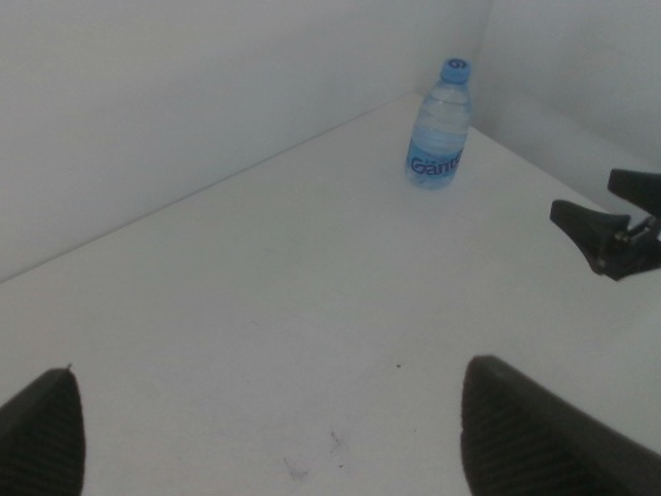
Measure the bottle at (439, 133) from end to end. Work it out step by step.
Actual size ≈ 16.4 cm
Edges: (426, 188), (458, 60)
Size in the image = √((458 - 426)² + (188 - 60)²) = 132 px
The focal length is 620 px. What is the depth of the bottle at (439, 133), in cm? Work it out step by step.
Distance = focal length × actual size / size in the image = 620 × 16.4 / 132 = 77.0 cm
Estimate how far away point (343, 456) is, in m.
0.56
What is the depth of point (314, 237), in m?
0.74
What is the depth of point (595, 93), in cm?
86.6
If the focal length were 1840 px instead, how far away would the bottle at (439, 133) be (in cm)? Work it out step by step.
Distance = focal length × actual size / size in the image = 1840 × 16.4 / 132 = 228.6 cm
